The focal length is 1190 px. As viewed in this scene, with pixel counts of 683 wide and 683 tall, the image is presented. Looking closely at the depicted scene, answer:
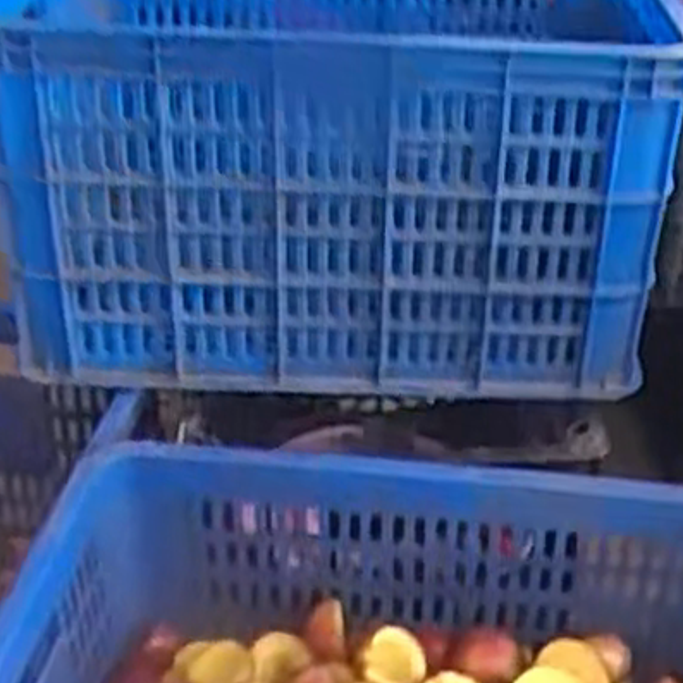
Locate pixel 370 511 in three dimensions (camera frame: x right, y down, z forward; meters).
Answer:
(0.023, 0.133, 0.930)

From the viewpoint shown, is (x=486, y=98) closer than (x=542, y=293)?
Yes

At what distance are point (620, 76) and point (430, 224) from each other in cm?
17.8

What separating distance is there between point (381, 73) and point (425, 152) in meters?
0.07

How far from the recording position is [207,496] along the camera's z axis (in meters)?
0.93

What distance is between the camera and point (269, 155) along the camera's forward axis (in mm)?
852

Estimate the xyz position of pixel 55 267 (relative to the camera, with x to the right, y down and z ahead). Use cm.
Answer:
(-21.1, -5.5, 90.6)

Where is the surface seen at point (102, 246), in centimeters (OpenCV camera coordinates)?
(-17.6, -7.0, 90.2)

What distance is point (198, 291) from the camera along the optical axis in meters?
0.93

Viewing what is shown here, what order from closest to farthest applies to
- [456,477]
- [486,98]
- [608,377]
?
[486,98], [456,477], [608,377]

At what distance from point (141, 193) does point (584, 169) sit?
31.8cm

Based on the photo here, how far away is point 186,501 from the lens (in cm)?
93.4

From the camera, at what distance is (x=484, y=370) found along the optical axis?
3.208 ft

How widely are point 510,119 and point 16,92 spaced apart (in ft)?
1.10

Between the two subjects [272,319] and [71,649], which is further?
[272,319]

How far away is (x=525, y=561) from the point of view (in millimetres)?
918

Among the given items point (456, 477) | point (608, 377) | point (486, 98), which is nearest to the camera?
point (486, 98)

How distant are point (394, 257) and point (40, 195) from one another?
0.862ft

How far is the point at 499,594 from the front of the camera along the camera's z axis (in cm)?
94.8

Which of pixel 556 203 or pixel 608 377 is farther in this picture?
pixel 608 377

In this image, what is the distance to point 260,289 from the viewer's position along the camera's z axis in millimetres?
923

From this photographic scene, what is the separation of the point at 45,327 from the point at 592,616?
1.611 ft

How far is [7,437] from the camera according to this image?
3.837ft
